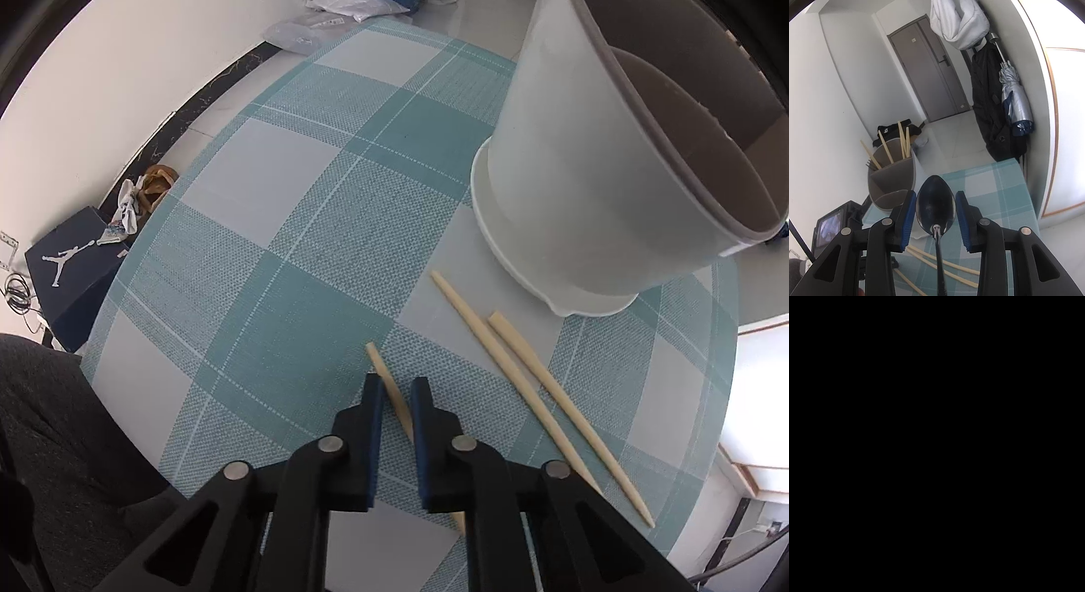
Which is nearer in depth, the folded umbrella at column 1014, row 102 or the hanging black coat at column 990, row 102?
Closer: the folded umbrella

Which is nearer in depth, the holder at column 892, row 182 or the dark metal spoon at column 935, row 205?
Closer: the dark metal spoon

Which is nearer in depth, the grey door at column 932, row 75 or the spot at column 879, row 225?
Closer: the spot at column 879, row 225

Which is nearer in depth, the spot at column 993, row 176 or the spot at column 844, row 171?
Closer: the spot at column 993, row 176

